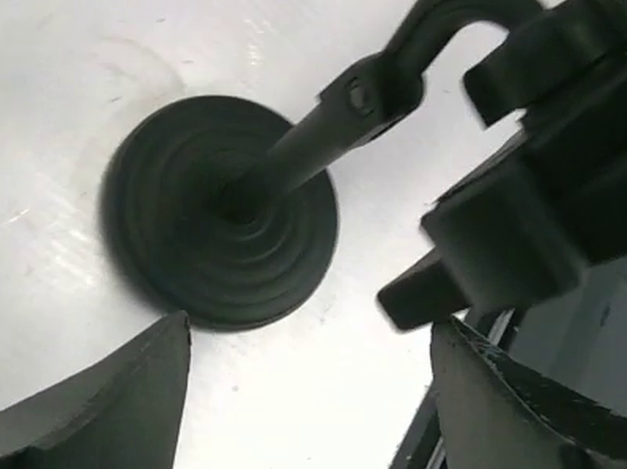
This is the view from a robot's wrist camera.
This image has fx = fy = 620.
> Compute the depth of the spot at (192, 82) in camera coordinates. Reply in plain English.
Roughly 0.302 m from the viewpoint.
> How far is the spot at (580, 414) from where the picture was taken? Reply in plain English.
The depth is 0.085 m.
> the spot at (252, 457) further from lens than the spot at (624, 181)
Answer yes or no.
Yes
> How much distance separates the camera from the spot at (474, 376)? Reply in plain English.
About 0.108 m.
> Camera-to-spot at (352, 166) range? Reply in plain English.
Estimated at 0.339 m.
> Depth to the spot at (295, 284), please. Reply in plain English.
Close to 0.304 m.
